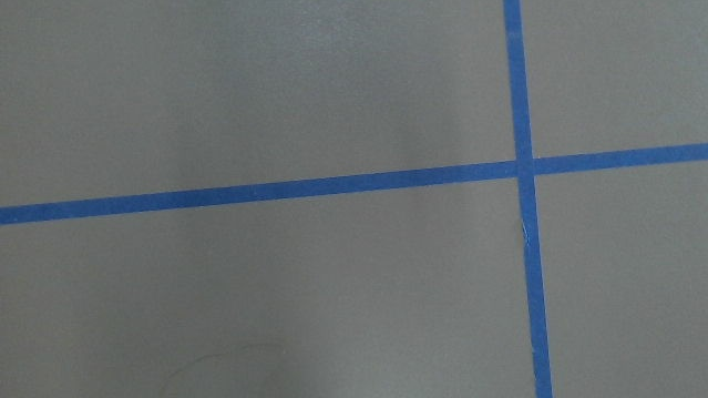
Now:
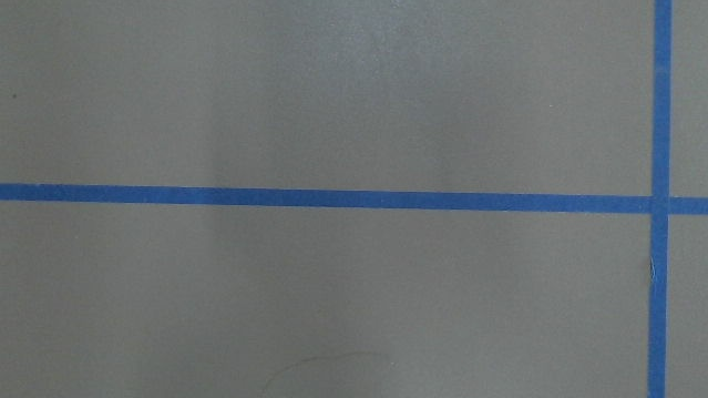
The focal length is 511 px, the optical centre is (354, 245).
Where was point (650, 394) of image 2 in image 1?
[535, 349]
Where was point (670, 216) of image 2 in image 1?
[536, 177]
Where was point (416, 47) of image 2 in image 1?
[270, 35]
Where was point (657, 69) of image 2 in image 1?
[509, 34]
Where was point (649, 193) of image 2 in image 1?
[514, 157]
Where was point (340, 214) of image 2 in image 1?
[215, 211]
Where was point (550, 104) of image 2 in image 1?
[409, 80]
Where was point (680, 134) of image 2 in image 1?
[538, 96]
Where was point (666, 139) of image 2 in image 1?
[524, 102]
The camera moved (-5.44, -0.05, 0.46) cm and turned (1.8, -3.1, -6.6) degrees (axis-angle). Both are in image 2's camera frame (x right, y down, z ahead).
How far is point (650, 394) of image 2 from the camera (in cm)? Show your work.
In image 1: (535, 349)
Lens distortion: small
Corrected for the turn = (535, 349) rotated by (-1.8, 3.1, 6.6) degrees = (554, 390)
Shift in x = 554 - 650 = -96 px
Pixels from centre = 554 - 354 = 200 px
Depth = (focal length * move right - pixels from centre * move ahead) / shift = (511 * (-5.44) - 200 * 0.46) / (-96) = (-2779.84 - 92) / (-96) = -2871.84 / (-96) = 29.9 cm
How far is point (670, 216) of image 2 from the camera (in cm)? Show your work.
In image 1: (536, 177)
Lens distortion: small
Corrected for the turn = (536, 177) rotated by (-1.8, 3.1, 6.6) degrees = (573, 215)
Shift in x = 573 - 670 = -97 px
Pixels from centre = 573 - 354 = 219 px
Depth = (focal length * move right - pixels from centre * move ahead) / shift = (511 * (-5.44) - 219 * 0.46) / (-97) = (-2779.84 - 100.74) / (-97) = -2880.58 / (-97) = 29.7 cm
